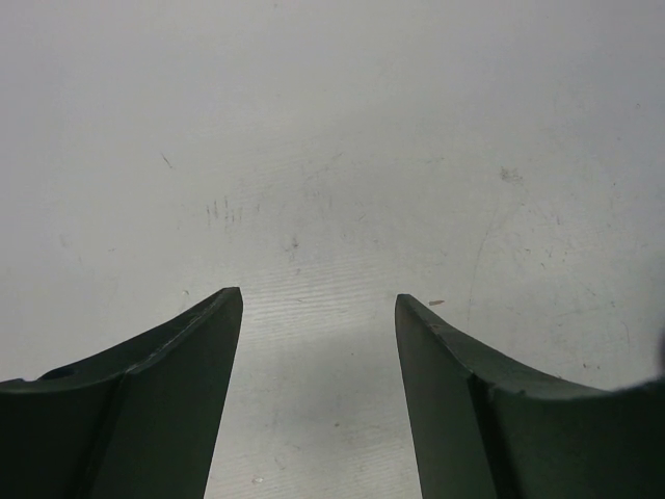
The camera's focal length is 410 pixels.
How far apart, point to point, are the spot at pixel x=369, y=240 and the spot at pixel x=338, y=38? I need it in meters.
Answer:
It comes to 0.192 m.
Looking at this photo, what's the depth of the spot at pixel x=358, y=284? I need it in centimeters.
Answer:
Looks like 33.4 cm.
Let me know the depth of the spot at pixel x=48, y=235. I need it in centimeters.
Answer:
Somewhere near 33.9 cm.
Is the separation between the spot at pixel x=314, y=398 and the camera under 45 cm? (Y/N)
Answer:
Y
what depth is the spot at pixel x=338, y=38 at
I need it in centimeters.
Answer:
The camera is 37.5 cm from the spot at pixel x=338, y=38.
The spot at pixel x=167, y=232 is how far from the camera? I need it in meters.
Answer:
That's 0.340 m.
